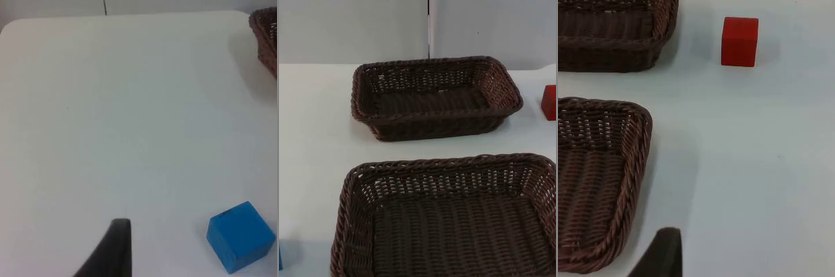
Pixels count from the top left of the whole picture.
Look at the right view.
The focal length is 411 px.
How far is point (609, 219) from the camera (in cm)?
42.7
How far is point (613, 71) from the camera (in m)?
0.59
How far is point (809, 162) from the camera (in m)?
0.48
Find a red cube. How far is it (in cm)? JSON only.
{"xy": [740, 40], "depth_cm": 56.3}
